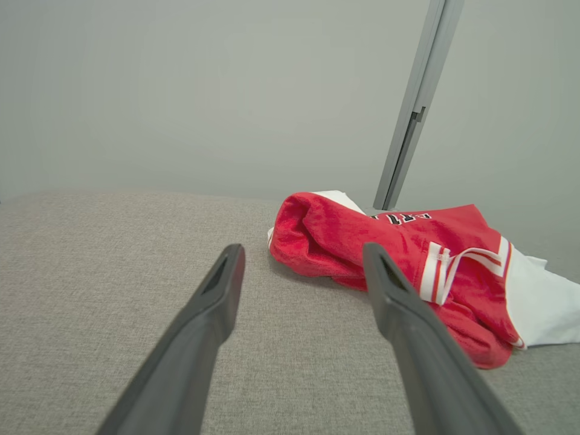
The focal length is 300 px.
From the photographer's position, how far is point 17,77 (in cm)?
62.8

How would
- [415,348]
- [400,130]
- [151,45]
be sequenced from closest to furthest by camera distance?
1. [415,348]
2. [151,45]
3. [400,130]

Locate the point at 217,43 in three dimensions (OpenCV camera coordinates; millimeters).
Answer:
(-142, -344, 609)

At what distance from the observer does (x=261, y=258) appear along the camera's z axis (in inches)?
12.14

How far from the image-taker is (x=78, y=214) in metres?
0.367

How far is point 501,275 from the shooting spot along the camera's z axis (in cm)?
23.7

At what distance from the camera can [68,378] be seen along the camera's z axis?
186mm

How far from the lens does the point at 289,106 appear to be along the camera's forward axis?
66.6cm

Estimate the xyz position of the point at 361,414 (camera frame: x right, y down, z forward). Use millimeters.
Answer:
(45, 126, 180)

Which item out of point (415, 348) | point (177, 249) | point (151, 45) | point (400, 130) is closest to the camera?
point (415, 348)

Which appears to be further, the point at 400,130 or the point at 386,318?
the point at 400,130

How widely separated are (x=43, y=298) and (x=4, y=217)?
0.624 ft

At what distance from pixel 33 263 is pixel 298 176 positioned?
0.549 metres

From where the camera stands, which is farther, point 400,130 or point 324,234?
point 400,130

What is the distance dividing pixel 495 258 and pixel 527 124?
26.10 inches

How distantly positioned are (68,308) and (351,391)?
0.726 ft

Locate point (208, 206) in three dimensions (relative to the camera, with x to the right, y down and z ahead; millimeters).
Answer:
(-110, -14, 414)

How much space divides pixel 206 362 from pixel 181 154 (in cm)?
70.7

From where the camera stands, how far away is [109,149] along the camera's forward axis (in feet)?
2.310

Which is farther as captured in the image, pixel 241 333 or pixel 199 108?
pixel 199 108

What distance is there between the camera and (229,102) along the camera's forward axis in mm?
662

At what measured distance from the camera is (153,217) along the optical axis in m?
0.371

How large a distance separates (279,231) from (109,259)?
16.4 centimetres
